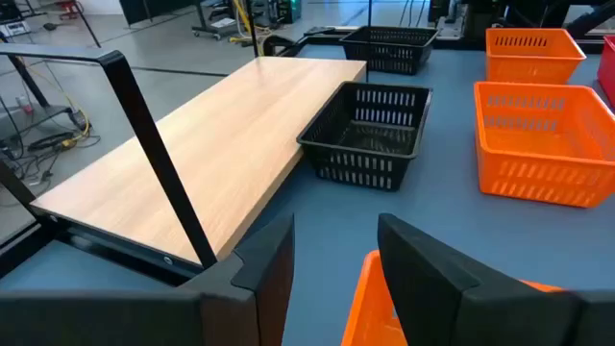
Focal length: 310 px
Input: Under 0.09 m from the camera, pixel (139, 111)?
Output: No
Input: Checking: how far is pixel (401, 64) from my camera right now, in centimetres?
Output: 55.0 cm
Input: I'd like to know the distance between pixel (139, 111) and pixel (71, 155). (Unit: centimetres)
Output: 237.0 cm
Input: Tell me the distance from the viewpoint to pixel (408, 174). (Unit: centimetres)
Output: 32.6 cm
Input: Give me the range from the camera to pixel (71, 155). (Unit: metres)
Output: 1.990 m
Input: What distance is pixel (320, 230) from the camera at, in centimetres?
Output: 27.1 cm
